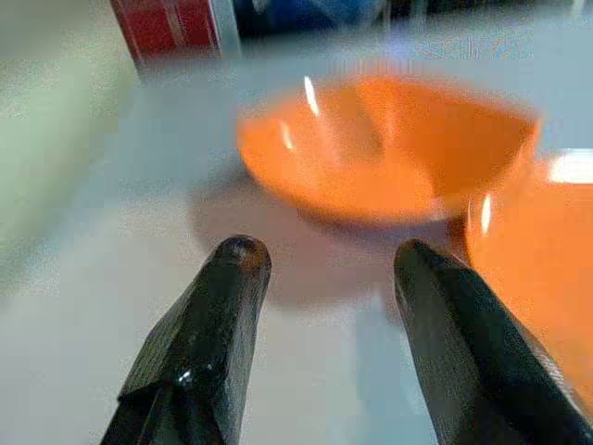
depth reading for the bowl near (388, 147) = 309 millimeters
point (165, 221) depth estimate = 289 millimeters
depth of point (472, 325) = 64 millimeters
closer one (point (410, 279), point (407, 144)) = point (410, 279)
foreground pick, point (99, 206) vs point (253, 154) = point (253, 154)
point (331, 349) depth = 191 millimeters
